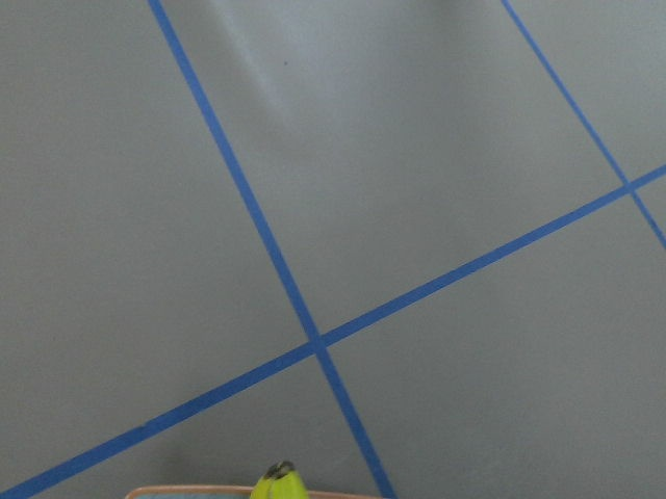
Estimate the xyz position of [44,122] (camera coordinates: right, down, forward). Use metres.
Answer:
(-0.223, -0.100, 0.373)

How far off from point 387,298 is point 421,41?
0.294 meters

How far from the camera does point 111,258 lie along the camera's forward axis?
1.160 feet

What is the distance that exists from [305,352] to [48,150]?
9.82 inches

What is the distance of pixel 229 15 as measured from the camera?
45.7 centimetres

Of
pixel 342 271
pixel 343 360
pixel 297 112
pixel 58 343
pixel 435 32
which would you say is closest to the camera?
pixel 58 343

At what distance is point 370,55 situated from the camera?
0.491m

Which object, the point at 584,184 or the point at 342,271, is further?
the point at 584,184

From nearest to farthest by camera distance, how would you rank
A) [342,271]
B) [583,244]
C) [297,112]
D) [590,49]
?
1. [342,271]
2. [297,112]
3. [583,244]
4. [590,49]

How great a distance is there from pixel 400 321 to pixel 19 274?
0.934 ft

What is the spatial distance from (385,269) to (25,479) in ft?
0.957

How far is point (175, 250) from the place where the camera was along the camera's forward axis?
36.9cm

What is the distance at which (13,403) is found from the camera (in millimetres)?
307

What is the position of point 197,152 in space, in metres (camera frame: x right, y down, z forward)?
(-0.113, -0.082, 0.401)

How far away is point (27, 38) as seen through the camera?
39.1cm

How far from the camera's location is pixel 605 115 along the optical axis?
1.857 feet

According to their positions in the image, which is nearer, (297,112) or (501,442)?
(501,442)

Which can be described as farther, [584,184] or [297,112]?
[584,184]

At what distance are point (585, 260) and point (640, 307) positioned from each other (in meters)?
0.073

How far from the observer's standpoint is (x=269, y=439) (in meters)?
0.344

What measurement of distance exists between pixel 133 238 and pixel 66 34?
0.191m

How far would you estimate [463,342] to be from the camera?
41.3cm

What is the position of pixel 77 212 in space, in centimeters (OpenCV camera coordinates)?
(-18.9, -2.9, 35.7)
